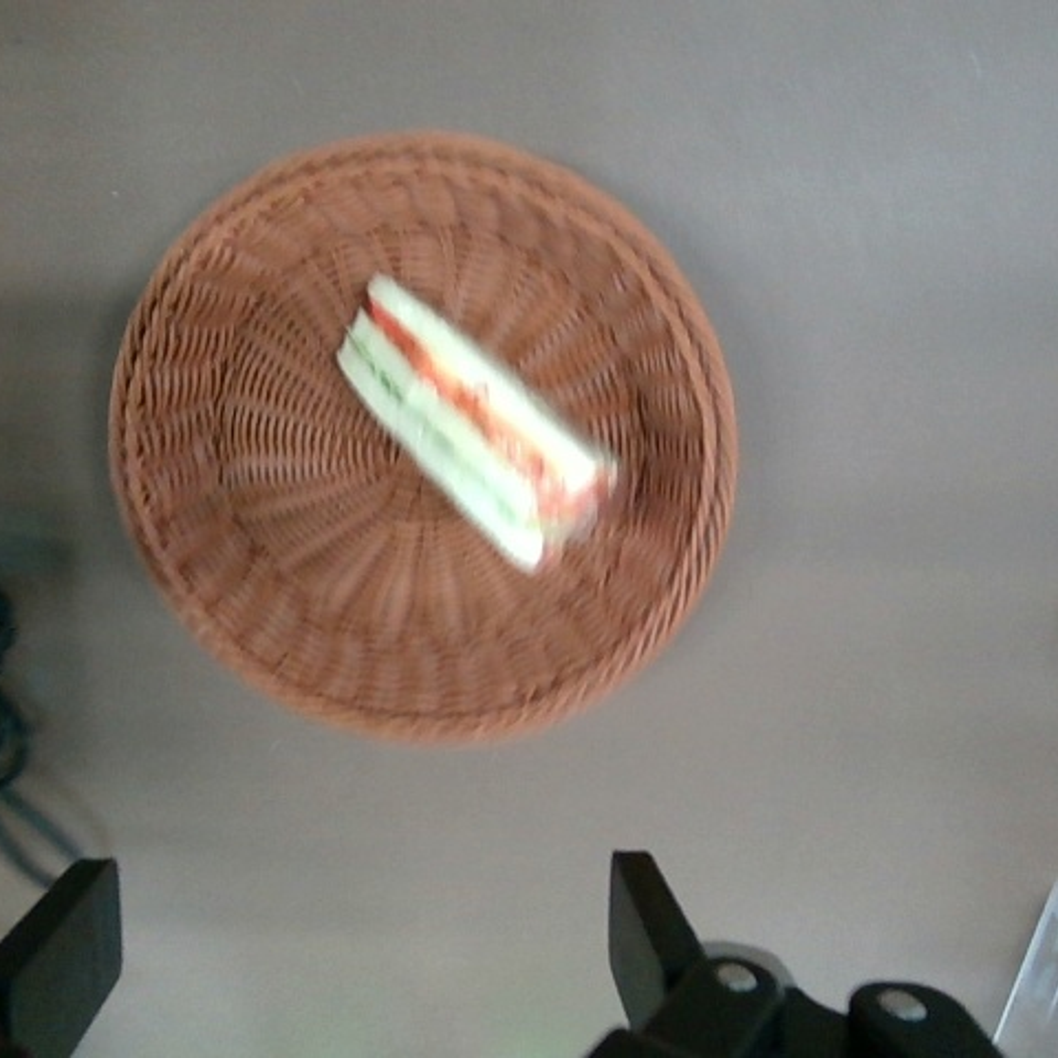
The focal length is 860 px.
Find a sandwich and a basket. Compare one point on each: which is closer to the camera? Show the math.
Sandwich: pixel (470, 419), depth ~ 34.3 cm
Basket: pixel (239, 530), depth ~ 45.1 cm
Comparison: 34.3 < 45.1
Answer: sandwich
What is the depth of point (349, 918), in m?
0.569
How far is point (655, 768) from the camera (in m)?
0.518
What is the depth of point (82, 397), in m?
0.445
